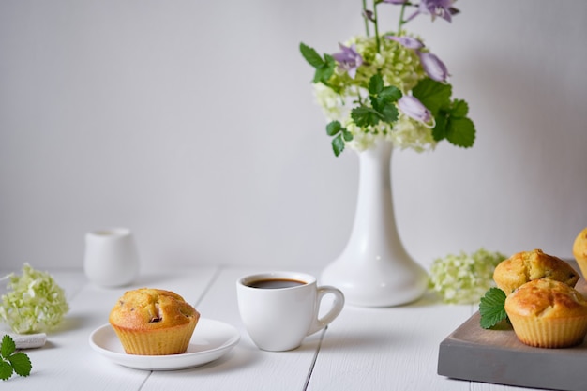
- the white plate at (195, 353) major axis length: 11.7 centimeters
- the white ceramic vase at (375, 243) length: 15.6 centimeters
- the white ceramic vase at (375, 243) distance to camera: 119.4 centimeters
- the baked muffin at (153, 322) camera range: 98.6 centimeters
